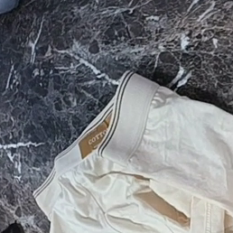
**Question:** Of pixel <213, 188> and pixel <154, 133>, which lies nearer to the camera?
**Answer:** pixel <213, 188>

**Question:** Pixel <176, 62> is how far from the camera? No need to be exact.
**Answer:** Depth: 277 mm.

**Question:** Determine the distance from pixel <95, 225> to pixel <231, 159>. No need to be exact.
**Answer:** It's about 169 mm.

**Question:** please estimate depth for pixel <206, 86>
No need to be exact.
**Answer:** It's roughly 257 mm from the lens.

